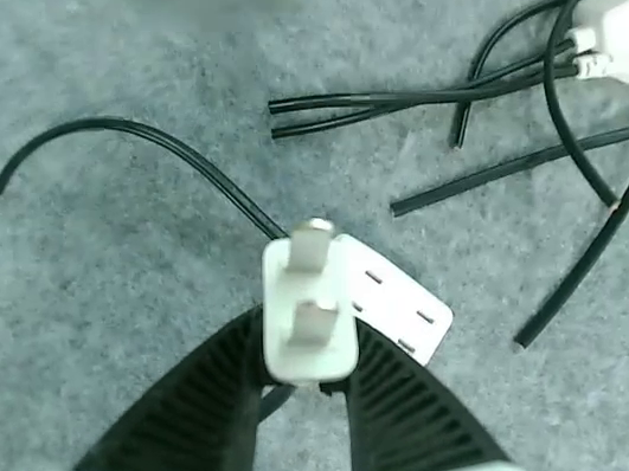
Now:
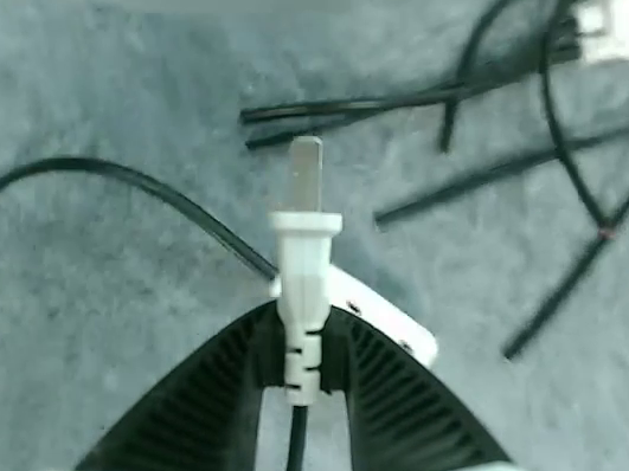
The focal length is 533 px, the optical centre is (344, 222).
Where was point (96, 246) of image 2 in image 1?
[118, 218]
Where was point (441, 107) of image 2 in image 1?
[452, 108]
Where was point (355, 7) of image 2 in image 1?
[373, 20]
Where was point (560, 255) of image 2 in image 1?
[568, 248]
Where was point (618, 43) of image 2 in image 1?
[609, 59]
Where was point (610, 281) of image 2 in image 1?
[617, 275]
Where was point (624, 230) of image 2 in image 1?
[626, 228]
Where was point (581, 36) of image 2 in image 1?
[577, 55]
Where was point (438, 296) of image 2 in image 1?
[453, 282]
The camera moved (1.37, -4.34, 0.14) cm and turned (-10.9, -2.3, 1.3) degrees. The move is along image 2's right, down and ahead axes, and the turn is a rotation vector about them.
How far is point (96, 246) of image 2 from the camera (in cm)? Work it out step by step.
Match in image 1: (118, 218)
Lens distortion: small
Without the rotation = (118, 218) rotated by (10.9, 2.3, -1.3) degrees = (138, 121)
Shift in y = 121 - 246 = -125 px
Pixels from centre = 121 - 222 = -101 px
Depth = (focal length × move down - pixels from centre × move ahead) / shift = (533 × (-4.34) - (-101) × 0.14) / (-125) = (-2313.22 - (-14.14)) / (-125) = -2299.08 / (-125) = 18.4 cm
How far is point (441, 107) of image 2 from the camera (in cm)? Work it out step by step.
Match in image 1: (452, 108)
Lens distortion: small
Without the rotation = (452, 108) rotated by (10.9, 2.3, -1.3) degrees = (478, -9)
Shift in y = -9 - 107 = -116 px
Pixels from centre = -9 - 222 = -231 px
Depth = (focal length × move down - pixels from centre × move ahead) / shift = (533 × (-4.34) - (-231) × 0.14) / (-116) = (-2313.22 - (-32.34)) / (-116) = -2280.88 / (-116) = 19.7 cm
